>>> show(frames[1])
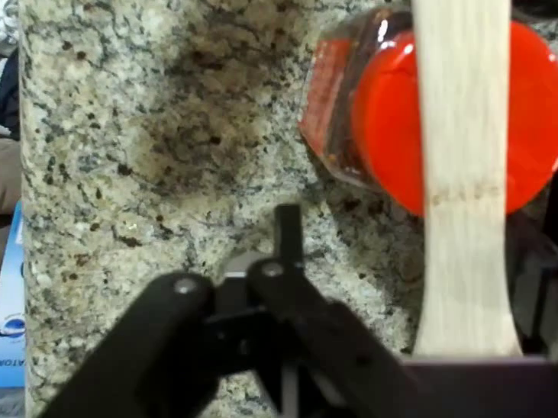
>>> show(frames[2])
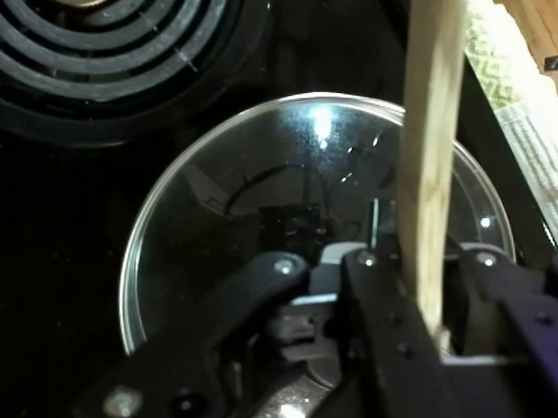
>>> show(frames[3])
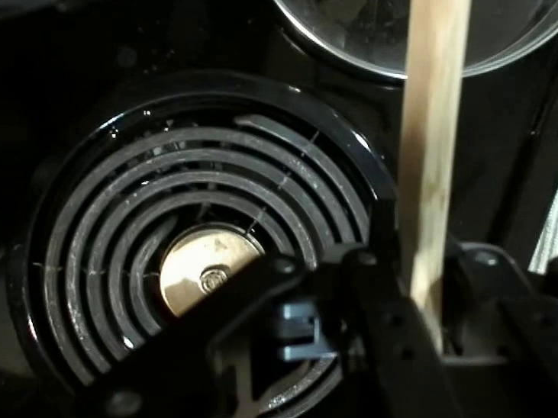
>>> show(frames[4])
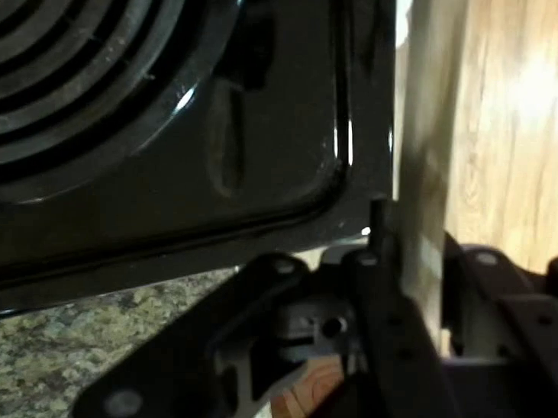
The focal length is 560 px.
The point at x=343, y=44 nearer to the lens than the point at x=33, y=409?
yep

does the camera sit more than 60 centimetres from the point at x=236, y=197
nope

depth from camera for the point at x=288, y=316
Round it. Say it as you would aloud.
twelve centimetres

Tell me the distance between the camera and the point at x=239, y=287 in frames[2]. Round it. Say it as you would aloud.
twelve centimetres

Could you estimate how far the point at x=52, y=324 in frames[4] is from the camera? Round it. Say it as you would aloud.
thirty-three centimetres

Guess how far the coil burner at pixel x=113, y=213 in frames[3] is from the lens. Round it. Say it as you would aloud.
thirty-one centimetres

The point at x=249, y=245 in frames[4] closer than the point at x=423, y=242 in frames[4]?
nope

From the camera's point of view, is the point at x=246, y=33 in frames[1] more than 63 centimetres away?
nope

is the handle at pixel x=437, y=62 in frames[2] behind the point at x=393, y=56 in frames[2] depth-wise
nope

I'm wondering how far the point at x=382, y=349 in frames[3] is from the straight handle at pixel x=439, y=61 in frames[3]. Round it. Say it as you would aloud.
six centimetres

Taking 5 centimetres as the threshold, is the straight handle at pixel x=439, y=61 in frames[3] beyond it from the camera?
yep

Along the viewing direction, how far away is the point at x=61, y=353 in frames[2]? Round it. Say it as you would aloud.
thirty-one centimetres

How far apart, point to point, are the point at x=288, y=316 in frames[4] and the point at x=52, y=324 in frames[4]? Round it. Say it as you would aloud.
twenty-five centimetres

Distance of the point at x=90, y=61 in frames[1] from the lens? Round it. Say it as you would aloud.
twenty-seven centimetres

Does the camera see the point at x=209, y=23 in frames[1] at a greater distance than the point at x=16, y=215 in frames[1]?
nope

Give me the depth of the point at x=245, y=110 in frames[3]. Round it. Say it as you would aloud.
thirty-two centimetres

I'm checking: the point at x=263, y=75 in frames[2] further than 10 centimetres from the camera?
yep

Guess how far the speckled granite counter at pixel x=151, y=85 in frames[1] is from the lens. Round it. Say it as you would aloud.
twenty-eight centimetres

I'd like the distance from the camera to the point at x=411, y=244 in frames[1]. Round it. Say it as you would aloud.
thirty-one centimetres

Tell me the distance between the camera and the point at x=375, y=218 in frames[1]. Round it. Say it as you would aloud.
thirty centimetres

